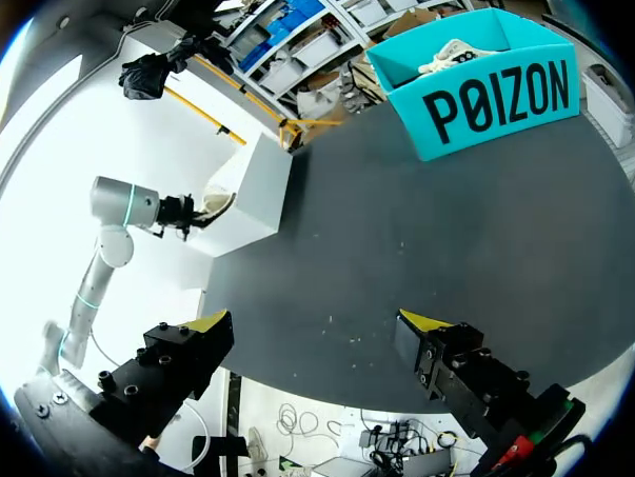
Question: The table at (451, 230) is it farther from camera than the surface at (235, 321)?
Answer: no

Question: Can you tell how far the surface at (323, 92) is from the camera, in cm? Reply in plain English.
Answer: In this image, the depth of the surface at (323, 92) is roughly 195.6 centimeters.

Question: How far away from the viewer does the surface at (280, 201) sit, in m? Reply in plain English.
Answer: The surface at (280, 201) lies at roughly 0.606 meters from the camera.

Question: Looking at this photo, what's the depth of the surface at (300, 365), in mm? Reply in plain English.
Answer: Along the camera's viewing axis, the surface at (300, 365) is 351 millimeters out.

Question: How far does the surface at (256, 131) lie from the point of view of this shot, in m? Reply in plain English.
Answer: The estimated depth of the surface at (256, 131) from the camera is 2.060 meters.

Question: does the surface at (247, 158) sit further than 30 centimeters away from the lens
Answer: yes

